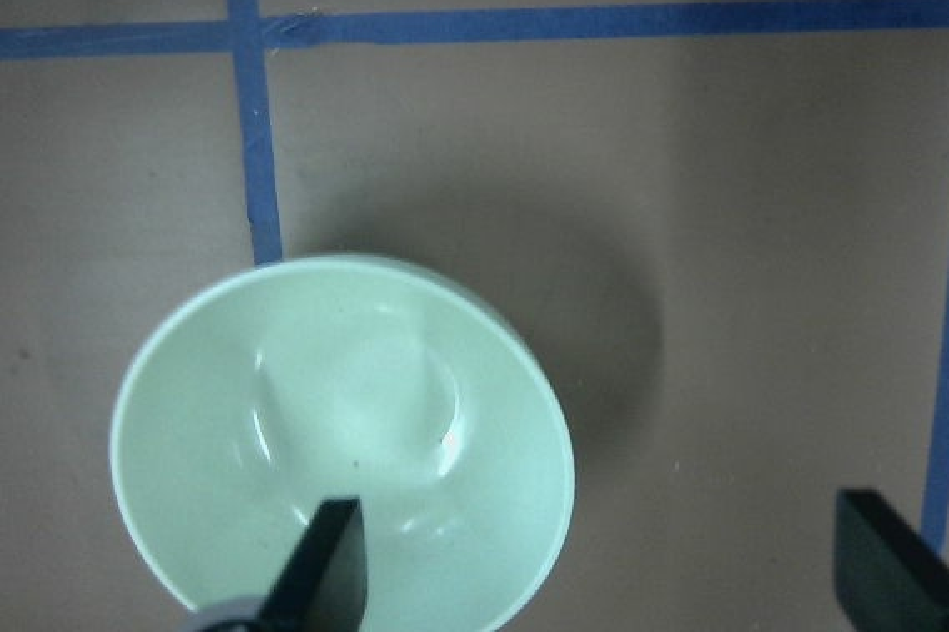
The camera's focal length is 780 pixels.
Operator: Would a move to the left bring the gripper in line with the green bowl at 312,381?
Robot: yes
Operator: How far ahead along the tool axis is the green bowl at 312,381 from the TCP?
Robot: about 11.2cm
